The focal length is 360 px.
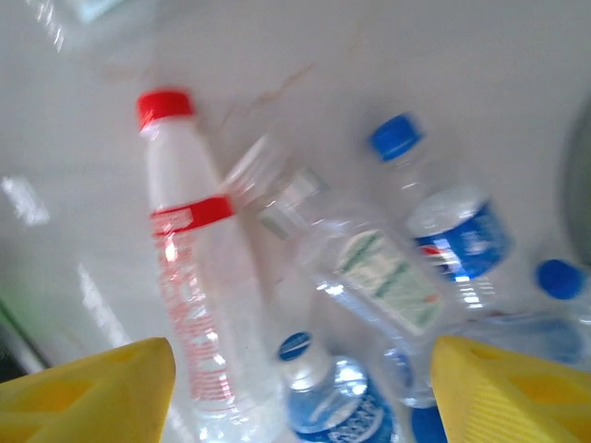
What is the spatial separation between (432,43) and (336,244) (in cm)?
17.1

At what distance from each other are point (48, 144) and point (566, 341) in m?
0.407

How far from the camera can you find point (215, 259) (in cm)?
19.2

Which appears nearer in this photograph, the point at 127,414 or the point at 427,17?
the point at 127,414

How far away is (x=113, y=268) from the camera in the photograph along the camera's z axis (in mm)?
222

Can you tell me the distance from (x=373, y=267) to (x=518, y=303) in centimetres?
19.1

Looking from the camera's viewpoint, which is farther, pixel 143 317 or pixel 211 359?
pixel 143 317

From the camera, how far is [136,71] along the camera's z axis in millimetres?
209

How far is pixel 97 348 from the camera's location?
0.743 feet

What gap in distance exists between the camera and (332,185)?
255 millimetres

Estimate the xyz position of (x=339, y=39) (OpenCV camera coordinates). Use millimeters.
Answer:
(29, -121, 241)

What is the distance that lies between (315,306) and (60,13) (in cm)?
23.6

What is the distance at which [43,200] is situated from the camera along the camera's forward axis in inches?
8.10

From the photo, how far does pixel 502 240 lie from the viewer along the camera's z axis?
236mm

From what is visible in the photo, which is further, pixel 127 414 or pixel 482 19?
pixel 482 19

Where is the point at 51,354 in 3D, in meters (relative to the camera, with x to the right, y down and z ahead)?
(-0.149, 0.082, 0.219)

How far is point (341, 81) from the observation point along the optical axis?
24.6 cm

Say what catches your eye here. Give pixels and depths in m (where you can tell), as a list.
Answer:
- red-capped clear bottle [188,268]
- blue-labelled bottle [338,397]: 0.220 m
